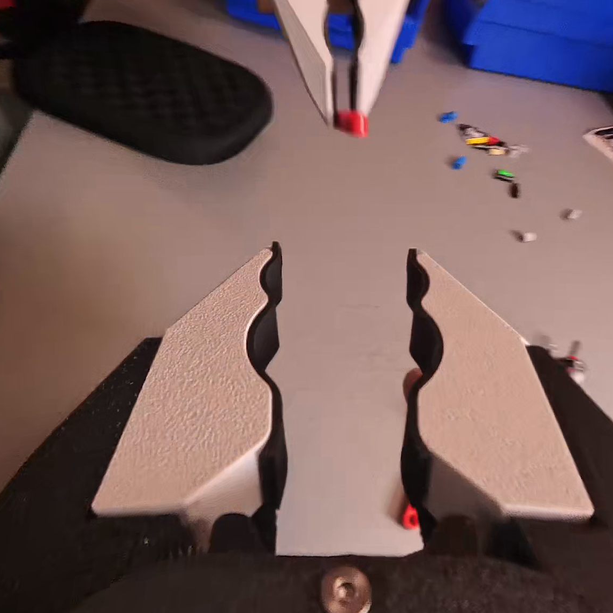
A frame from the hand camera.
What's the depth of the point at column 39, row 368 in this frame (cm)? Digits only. 22.9
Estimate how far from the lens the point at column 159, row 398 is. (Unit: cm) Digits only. 8.3
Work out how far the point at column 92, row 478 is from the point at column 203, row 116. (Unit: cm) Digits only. 30.8
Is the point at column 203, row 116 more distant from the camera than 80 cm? no
